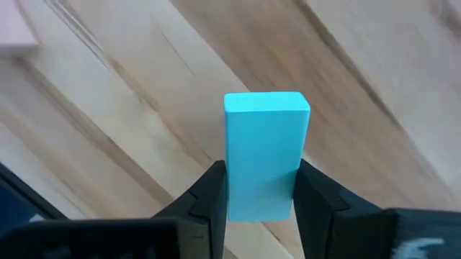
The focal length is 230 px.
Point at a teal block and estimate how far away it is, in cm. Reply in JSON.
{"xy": [266, 155], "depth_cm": 8.8}
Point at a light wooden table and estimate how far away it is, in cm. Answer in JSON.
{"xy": [115, 93], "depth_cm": 13.7}
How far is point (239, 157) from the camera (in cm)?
8.9
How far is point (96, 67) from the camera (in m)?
0.132
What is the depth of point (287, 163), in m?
0.090
